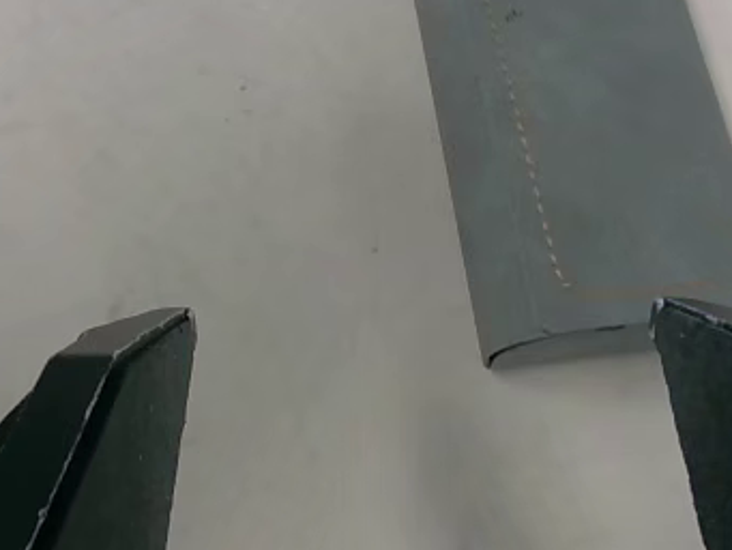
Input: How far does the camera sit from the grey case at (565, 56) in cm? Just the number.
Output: 18.6
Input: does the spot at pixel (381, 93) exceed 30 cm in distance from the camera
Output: No
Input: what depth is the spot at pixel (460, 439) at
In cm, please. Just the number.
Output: 17.4
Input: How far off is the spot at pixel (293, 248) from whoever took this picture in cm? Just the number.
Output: 18.4
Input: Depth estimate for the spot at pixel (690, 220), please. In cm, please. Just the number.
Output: 17.6
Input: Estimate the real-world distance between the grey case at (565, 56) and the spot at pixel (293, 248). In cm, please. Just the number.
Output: 7.3
